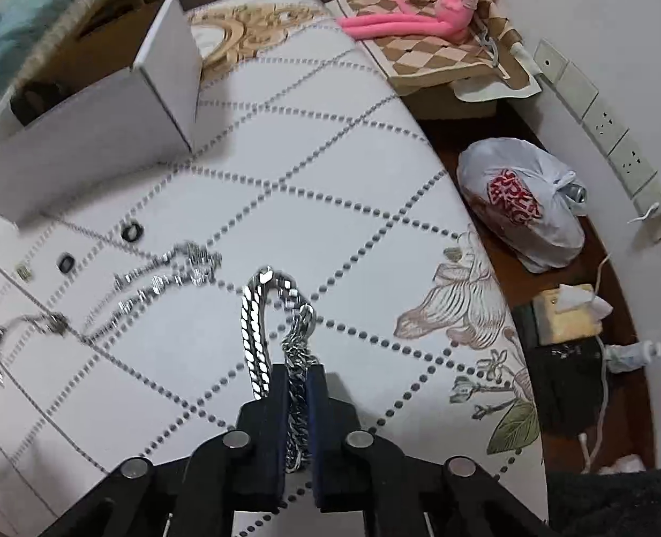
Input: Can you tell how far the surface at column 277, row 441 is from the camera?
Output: 7.6 cm
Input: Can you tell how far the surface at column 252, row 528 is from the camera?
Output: 10.3 cm
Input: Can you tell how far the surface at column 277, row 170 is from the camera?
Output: 16.7 cm
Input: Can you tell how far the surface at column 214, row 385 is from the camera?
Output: 12.8 cm
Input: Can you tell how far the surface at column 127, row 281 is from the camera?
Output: 14.9 cm
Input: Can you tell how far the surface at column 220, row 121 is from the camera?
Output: 18.8 cm
